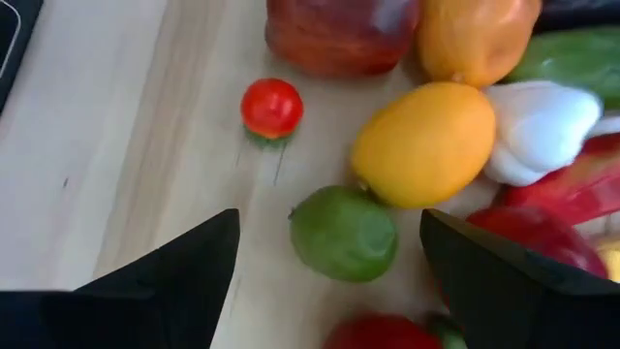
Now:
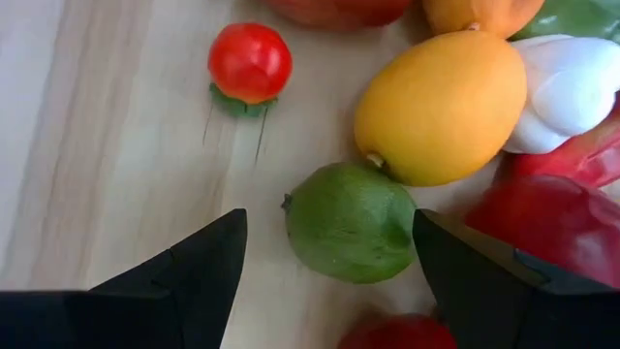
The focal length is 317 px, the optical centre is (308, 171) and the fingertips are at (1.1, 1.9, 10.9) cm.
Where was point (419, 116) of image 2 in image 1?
[400, 152]
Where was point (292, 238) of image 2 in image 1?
[295, 243]
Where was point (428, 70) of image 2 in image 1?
[406, 116]
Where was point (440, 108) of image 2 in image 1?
[417, 145]
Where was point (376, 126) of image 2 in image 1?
[363, 159]
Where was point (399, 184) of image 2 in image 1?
[383, 205]
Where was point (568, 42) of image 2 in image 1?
[542, 90]
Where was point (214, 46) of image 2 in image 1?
[245, 96]
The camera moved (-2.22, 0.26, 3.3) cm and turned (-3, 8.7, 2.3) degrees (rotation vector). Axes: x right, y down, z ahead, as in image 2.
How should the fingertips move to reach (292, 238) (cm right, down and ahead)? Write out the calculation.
Same point in image 1: (295, 243)
Lens distortion: small
Corrected for the turn = (295, 243) rotated by (3, -8.7, -2.3) degrees = (249, 228)
Disparity in x = 249 − 292 = -43 px
Pixels from centre = 249 − 308 = -59 px
Depth = (focal length × move right − pixels from centre × move ahead) / disparity = (317 × (-2.22) − (-59) × 3.3) / (-43) = (-703.74 − (-194.7)) / (-43) = -509.04 / (-43) = 11.8 cm
Right of the camera = (x − centre x) × depth / focal length = (292 − 308) × 11.8 / 317 = -0.6 cm
Down from the camera = (y − centre y) × depth / focal length = (238 − 171) × 11.8 / 317 = 2.5 cm
Offset = (right, down, depth) − fingertips = (-0.6, 2.5, 11.8) − (1.1, 1.9, 10.9) = (-1.7, 0.6, 0.9) cm
Would closing now pinch that exact spot? maybe
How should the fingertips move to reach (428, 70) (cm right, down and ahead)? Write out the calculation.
Same point in image 1: (406, 116)
Lens distortion: small
Corrected for the turn = (406, 116) rotated by (3, -8.7, -2.3) degrees = (353, 98)
Disparity in x = 353 − 428 = -75 px
Pixels from centre = 353 − 308 = 45 px
Depth = (focal length × move right − pixels from centre × move ahead) / disparity = (317 × (-2.22) − 45 × 3.3) / (-75) = (-703.74 − 148.5) / (-75) = -852.24 / (-75) = 11.4 cm
Right of the camera = (x − centre x) × depth / focal length = (428 − 308) × 11.4 / 317 = 4.3 cm
Down from the camera = (y − centre y) × depth / focal length = (70 − 171) × 11.4 / 317 = -3.6 cm
Offset = (right, down, depth) − fingertips = (4.3, -3.6, 11.4) − (1.1, 1.9, 10.9) = (3.2, -5.5, 0.5) cm
Would closing now pinch that exact spot? no
